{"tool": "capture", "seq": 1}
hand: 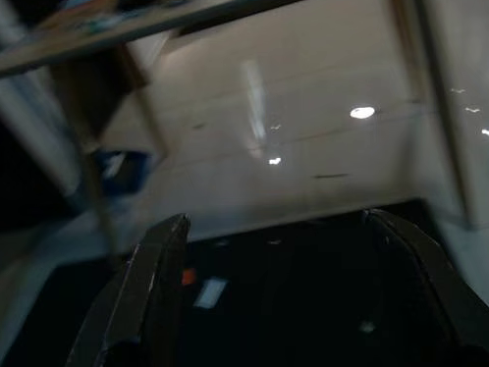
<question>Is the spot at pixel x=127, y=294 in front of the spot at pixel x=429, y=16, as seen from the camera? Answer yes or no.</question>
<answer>Yes.</answer>
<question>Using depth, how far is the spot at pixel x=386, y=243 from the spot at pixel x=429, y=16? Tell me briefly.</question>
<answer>My estimate is 87.2 cm.</answer>
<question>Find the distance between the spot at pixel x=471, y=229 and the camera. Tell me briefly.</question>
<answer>Approximately 101.0 cm.</answer>
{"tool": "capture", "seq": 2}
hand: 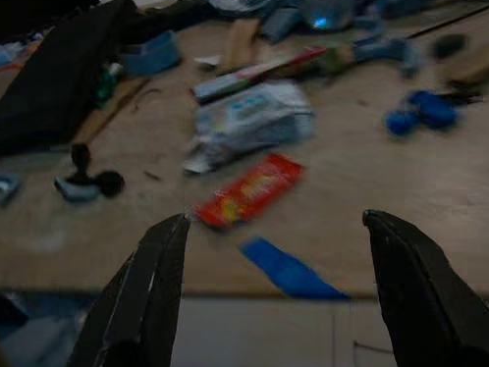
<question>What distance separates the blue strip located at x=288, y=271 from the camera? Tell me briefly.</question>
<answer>Its depth is about 20.4 cm.</answer>
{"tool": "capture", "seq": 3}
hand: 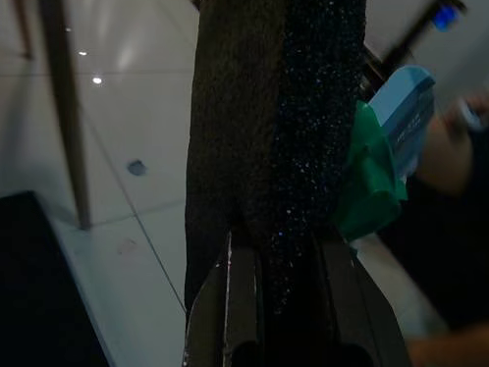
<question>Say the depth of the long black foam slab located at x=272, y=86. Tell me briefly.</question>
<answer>7.8 cm or so.</answer>
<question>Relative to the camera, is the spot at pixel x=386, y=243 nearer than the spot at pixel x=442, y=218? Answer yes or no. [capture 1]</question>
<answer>Yes.</answer>
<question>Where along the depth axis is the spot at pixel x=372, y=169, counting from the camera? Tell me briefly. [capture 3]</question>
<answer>Maybe 9.9 cm.</answer>
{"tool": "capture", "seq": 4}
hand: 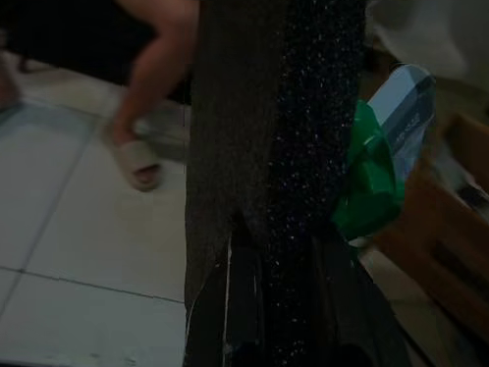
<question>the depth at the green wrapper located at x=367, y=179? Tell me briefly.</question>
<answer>I'd say 9.9 cm.</answer>
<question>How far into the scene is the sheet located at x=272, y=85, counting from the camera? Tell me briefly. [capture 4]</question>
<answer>Close to 7.6 cm.</answer>
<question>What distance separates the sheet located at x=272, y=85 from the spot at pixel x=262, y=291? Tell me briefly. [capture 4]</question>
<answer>Somewhere around 4.0 cm.</answer>
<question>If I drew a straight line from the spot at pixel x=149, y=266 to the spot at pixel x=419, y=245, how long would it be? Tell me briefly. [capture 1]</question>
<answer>Straight line: 5.8 cm.</answer>
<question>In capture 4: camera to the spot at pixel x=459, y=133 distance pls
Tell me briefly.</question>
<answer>Close to 86.9 cm.</answer>
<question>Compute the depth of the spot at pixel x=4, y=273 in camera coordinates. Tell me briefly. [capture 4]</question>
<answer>Close to 85.6 cm.</answer>
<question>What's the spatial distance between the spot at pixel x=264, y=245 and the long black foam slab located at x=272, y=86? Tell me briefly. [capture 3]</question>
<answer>About 3.1 cm, straight-line.</answer>
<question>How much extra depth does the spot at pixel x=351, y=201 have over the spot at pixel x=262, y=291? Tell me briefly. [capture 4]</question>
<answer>About 2.3 cm further away.</answer>
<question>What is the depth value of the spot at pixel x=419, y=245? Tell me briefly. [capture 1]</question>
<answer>Close to 8.8 cm.</answer>
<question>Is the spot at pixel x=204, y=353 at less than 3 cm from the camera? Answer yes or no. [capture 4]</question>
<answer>No.</answer>
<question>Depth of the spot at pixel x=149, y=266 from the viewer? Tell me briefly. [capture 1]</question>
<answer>Close to 8.3 cm.</answer>
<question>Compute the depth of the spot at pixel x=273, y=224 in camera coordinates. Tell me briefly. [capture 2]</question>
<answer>Around 23.2 cm.</answer>
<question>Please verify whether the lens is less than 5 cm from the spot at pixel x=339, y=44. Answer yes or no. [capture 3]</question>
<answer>No.</answer>
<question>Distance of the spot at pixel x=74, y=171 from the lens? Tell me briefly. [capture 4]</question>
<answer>About 108.6 cm from the camera.</answer>
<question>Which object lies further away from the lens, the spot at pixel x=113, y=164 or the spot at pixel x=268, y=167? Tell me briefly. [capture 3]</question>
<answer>The spot at pixel x=113, y=164 is the more distant one.</answer>
